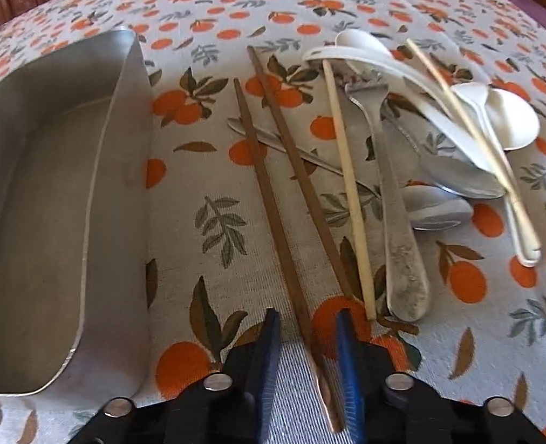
1. Next, the distance between the spot at (x=376, y=89) and the metal fork at (x=391, y=192).
Best guess: 0.071 m.
2. The metal fork at (x=391, y=192) or the spot at (x=427, y=29): which one is nearer the camera?
Going with the metal fork at (x=391, y=192).
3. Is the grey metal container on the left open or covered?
The grey metal container is open at the top.
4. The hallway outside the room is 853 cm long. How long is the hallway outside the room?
853 cm
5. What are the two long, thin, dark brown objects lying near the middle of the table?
They look like a pair of wooden chopsticks.
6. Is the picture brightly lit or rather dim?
Rather dim, soft light
